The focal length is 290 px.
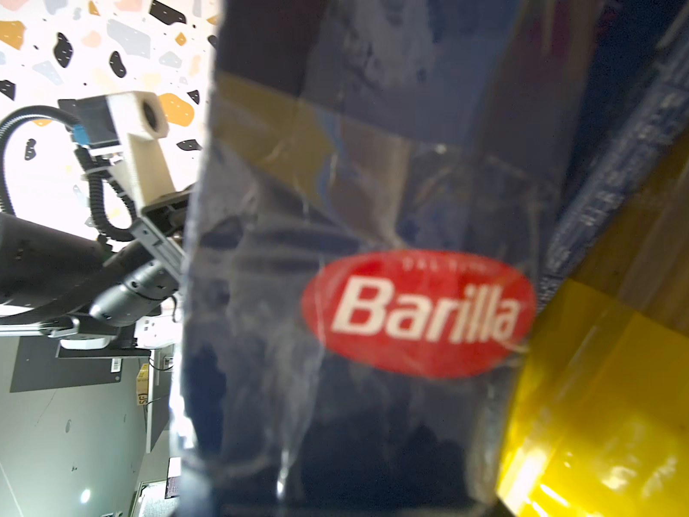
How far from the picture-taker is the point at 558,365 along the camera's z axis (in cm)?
12.7

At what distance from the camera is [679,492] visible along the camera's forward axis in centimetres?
9.0

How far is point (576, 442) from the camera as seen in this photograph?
11.4 cm

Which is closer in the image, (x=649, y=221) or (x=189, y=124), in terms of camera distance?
(x=649, y=221)

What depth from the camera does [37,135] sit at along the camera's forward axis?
0.54 metres

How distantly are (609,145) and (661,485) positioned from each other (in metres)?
0.10

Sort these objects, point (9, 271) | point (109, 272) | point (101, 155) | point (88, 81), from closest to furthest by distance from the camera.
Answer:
point (9, 271)
point (101, 155)
point (109, 272)
point (88, 81)

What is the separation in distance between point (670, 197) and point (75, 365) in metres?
1.13

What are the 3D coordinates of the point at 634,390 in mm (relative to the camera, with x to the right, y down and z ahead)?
(99, 42, 100)

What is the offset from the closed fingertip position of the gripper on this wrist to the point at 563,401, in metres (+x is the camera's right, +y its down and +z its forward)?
(0.092, 0.006, 0.026)

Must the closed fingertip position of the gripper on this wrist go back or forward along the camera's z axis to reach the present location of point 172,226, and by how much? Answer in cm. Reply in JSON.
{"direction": "forward", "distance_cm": 9.0}

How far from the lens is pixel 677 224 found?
0.10 metres

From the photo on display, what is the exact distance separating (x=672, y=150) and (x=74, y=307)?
350mm

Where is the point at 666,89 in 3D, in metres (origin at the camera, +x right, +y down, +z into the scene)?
(0.094, -0.046, 0.086)

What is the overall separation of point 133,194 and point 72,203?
22.12 inches

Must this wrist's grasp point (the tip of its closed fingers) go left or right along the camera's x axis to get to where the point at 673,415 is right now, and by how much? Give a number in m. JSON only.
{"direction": "right", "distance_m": 0.105}

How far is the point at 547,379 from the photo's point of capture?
131mm

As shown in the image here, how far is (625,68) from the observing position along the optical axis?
0.09 metres

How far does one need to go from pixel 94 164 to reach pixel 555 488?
0.33 m

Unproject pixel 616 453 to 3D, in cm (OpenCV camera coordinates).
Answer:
(9.5, 6.3, 10.3)

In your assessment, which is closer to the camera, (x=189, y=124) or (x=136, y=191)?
(x=136, y=191)

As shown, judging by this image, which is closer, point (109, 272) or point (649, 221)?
point (649, 221)

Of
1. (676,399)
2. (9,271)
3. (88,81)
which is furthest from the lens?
(88,81)

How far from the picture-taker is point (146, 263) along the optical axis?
233mm

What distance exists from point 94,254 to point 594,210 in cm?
31.3

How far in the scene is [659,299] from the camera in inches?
3.86

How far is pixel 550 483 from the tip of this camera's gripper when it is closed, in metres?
0.10
